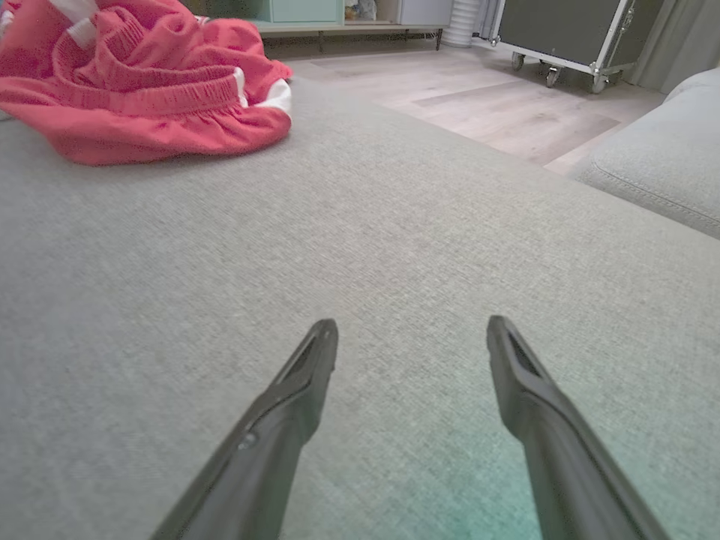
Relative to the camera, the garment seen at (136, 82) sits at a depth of 11 in.
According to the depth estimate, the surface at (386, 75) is 82 in from the camera.
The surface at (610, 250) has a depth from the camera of 8 in.
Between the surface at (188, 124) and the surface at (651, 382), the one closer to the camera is the surface at (651, 382).
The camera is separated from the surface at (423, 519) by 4 in.
